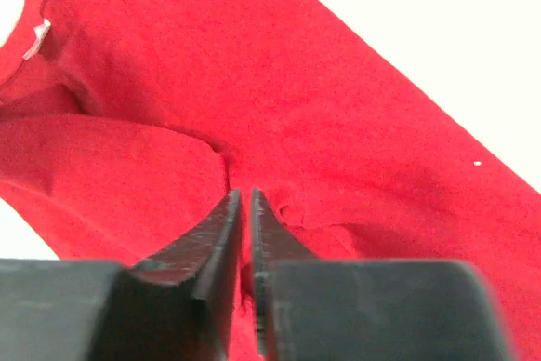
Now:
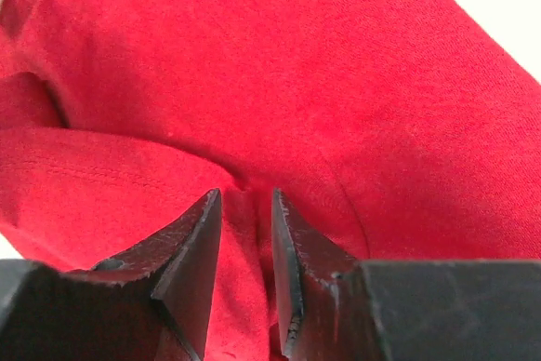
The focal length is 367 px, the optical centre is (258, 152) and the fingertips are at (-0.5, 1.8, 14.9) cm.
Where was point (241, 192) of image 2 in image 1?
[219, 157]
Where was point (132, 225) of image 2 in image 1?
[138, 187]
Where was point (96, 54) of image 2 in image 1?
[113, 67]
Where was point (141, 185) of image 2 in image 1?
[146, 157]
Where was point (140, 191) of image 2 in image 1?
[145, 162]
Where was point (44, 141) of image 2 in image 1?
[72, 126]
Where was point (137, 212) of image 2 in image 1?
[142, 178]
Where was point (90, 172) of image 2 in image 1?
[108, 149]
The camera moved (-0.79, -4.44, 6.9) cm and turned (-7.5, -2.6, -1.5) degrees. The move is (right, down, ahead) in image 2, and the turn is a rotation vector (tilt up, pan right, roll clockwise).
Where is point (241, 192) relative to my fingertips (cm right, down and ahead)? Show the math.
Same point in image 1: (219, 157)
Lens distortion: small
Corrected for the turn = (219, 157) rotated by (7.5, 2.6, 1.5) degrees = (236, 108)
Parallax in y = 108 - 192 = -84 px
Pixels from centre = 108 - 152 = -44 px
Depth = (focal length × move down - pixels from centre × move ahead) / parallax = (367 × (-4.44) - (-44) × 6.9) / (-84) = (-1629.48 - (-303.6)) / (-84) = -1325.88 / (-84) = 15.8 cm
Right of the camera = (x - centre x) × depth / focal length = (241 - 258) × 15.8 / 367 = -0.7 cm
Down from the camera = (y - centre y) × depth / focal length = (192 - 152) × 15.8 / 367 = 1.7 cm
Offset = (right, down, depth) - fingertips = (-0.7, 1.7, 15.8) - (-0.5, 1.8, 14.9) = (-0.2, -0.1, 0.9) cm
Between the fingers? maybe
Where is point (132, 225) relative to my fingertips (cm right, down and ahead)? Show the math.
Same point in image 1: (138, 187)
Lens distortion: small
Corrected for the turn = (138, 187) rotated by (7.5, 2.6, 1.5) degrees = (156, 136)
Parallax in y = 136 - 225 = -89 px
Pixels from centre = 136 - 152 = -16 px
Depth = (focal length × move down - pixels from centre × move ahead) / parallax = (367 × (-4.44) - (-16) × 6.9) / (-89) = (-1629.48 - (-110.4)) / (-89) = -1519.08 / (-89) = 17.1 cm
Right of the camera = (x - centre x) × depth / focal length = (132 - 258) × 17.1 / 367 = -5.9 cm
Down from the camera = (y - centre y) × depth / focal length = (225 - 152) × 17.1 / 367 = 3.4 cm
Offset = (right, down, depth) - fingertips = (-5.9, 3.4, 17.1) - (-0.5, 1.8, 14.9) = (-5.4, 1.6, 2.2) cm
Between the fingers? no
